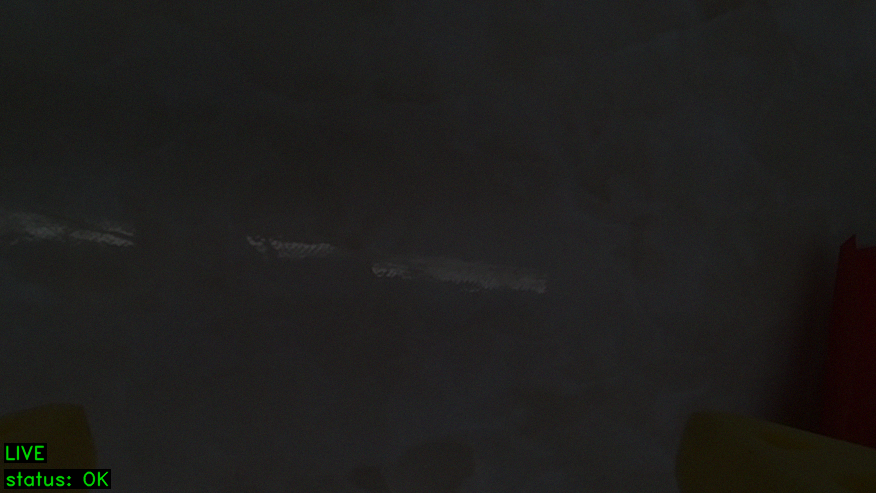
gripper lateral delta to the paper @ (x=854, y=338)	right by 6.6 inches
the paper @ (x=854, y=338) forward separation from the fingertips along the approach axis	4.1 inches
